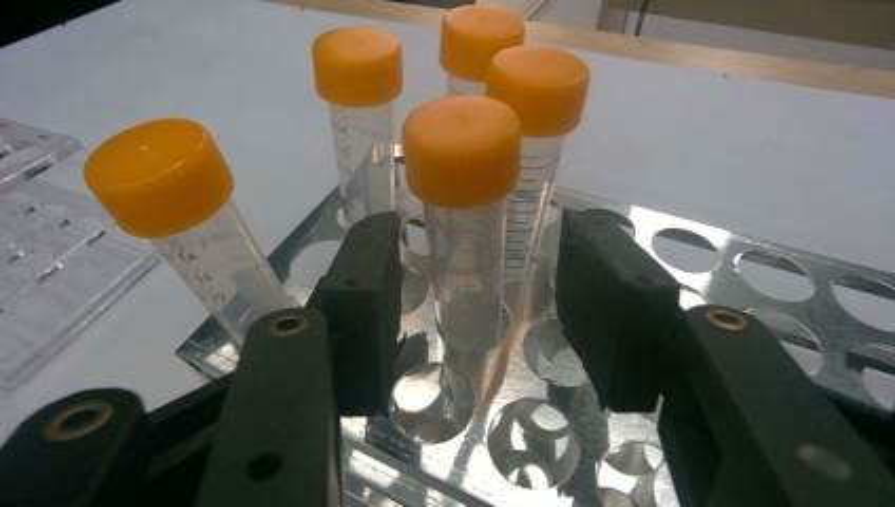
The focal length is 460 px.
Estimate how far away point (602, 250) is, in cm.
8.3
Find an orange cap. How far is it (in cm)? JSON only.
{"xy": [157, 172], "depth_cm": 7.2}
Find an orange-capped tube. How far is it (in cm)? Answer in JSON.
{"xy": [482, 28], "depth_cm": 10.9}
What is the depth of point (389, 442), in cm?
9.5
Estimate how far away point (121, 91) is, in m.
0.35
